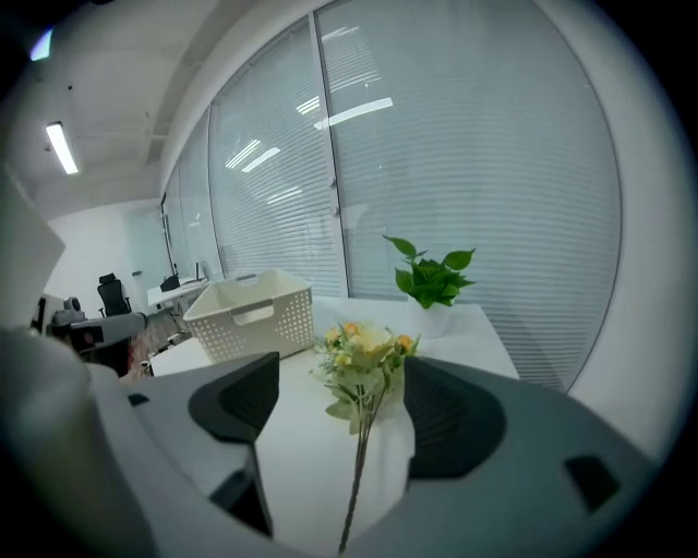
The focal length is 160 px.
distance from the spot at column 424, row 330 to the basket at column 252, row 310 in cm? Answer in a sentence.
The actual distance between the spot at column 424, row 330 and the basket at column 252, row 310 is close to 34.6 centimetres.
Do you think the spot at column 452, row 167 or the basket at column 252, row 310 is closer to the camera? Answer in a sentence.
Checking the spot at column 452, row 167 against the basket at column 252, row 310, the one with less depth is the basket at column 252, row 310.
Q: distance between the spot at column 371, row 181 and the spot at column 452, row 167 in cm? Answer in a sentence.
A straight line from the spot at column 371, row 181 to the spot at column 452, row 167 would be 25.3 centimetres long.
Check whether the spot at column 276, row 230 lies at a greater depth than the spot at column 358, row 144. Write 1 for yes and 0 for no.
1
